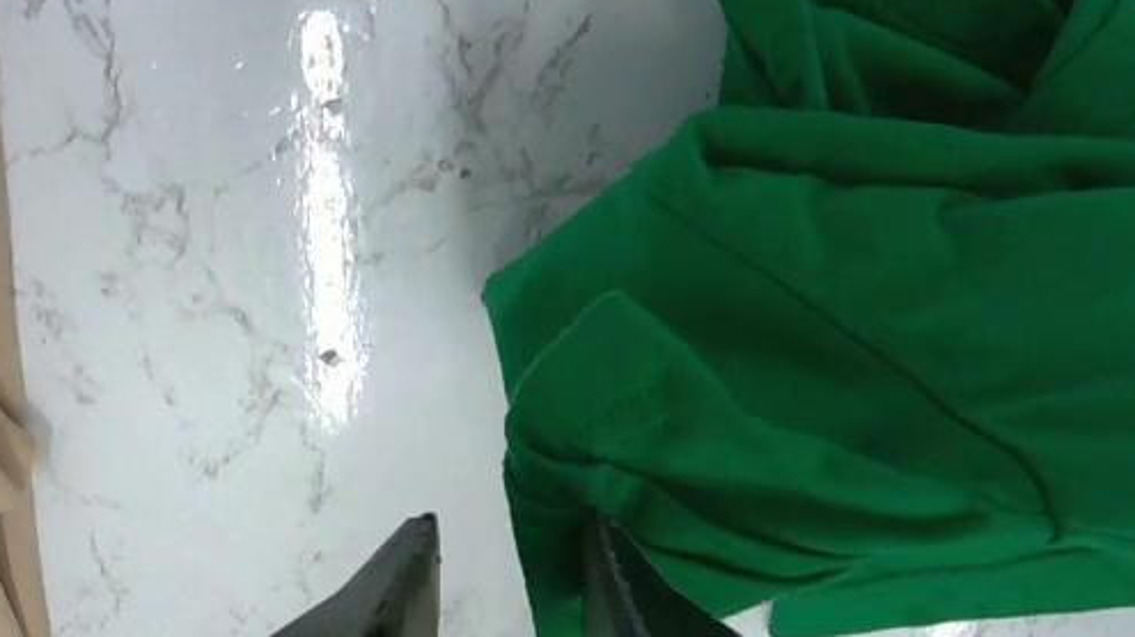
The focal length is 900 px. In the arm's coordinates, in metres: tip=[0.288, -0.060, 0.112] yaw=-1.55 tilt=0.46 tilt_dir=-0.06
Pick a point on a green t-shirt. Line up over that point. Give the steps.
Green t-shirt: at (883, 349)
Where the gripper would land: (506, 517)
Gap right in the image ~ 0.070 m
Gap up in the image ~ 0.023 m
Image right, in the arm's axes = (cos(yaw), sin(yaw)) = (cos(-1.55), sin(-1.55)) = (0.021, -1.000)
Image up, in the arm's axes = (-sin(yaw), cos(yaw)) = (1.000, 0.021)
Move = gap right * image right + gap up * image up = 0.070 * (0.021, -1.000) + 0.023 * (1.000, 0.021) = (0.024, -0.070) m
Target = tip + move = (0.288, -0.060) + (0.024, -0.070) = (0.312, -0.130) m
Distance to move = sqrt(0.024**2 + (-0.070)**2) = 0.074 m
Already lined up (within 0.02 m)? 0.074 >= 0.02, so no
